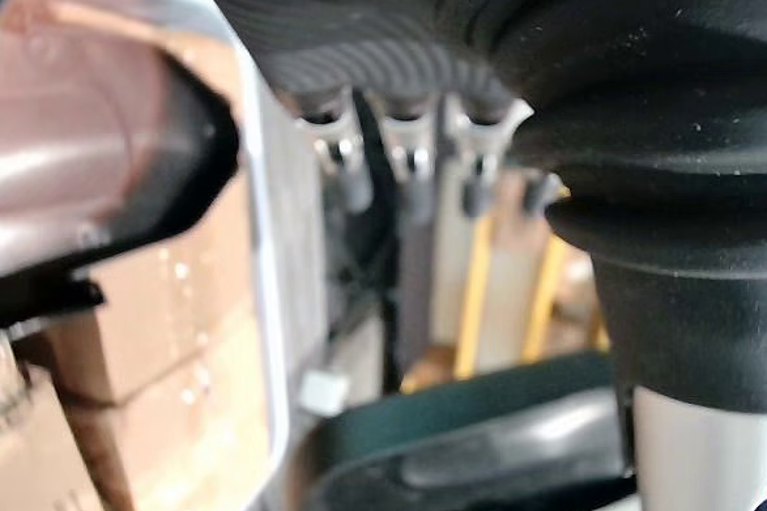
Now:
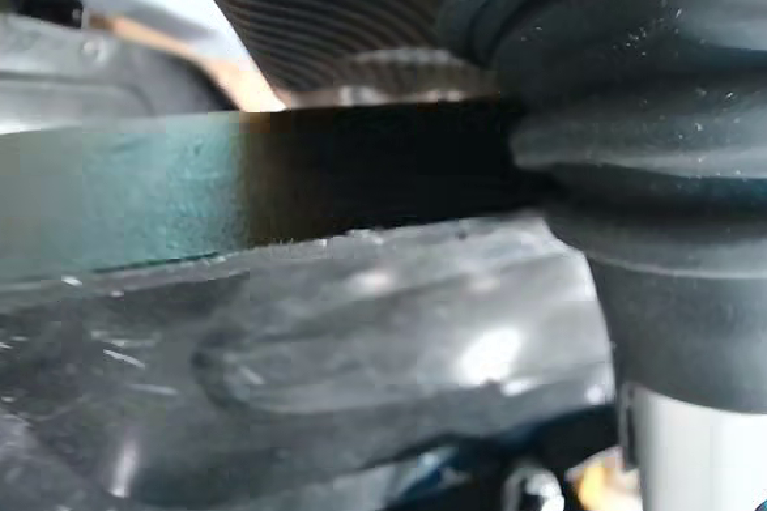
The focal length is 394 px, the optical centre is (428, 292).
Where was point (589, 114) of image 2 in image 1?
on the gripper
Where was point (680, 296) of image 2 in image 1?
on the gripper
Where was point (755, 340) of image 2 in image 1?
on the gripper
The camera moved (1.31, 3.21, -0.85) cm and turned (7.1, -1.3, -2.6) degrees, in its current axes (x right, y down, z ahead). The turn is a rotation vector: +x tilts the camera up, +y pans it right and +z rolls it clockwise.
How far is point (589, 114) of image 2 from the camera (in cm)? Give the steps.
Match in image 1: it moves with the camera, so can't triangulate
Depth: about 6.3 cm
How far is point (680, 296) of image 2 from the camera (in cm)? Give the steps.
Match in image 1: it moves with the camera, so can't triangulate
Depth: about 6.5 cm
